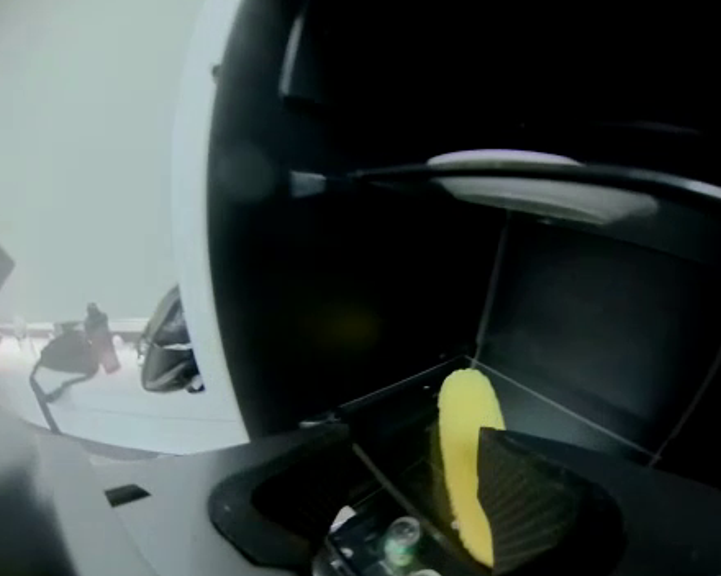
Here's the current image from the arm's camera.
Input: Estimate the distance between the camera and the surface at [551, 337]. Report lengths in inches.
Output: 9.4 inches.
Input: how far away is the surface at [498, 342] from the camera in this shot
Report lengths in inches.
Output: 11.7 inches.
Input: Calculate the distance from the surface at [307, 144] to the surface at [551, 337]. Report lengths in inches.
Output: 12.5 inches.
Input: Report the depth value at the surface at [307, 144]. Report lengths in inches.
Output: 5.9 inches.
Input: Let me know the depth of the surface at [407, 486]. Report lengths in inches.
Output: 6.1 inches.
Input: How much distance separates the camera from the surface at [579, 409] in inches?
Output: 8.1 inches.
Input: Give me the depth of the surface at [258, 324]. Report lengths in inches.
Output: 6.8 inches.
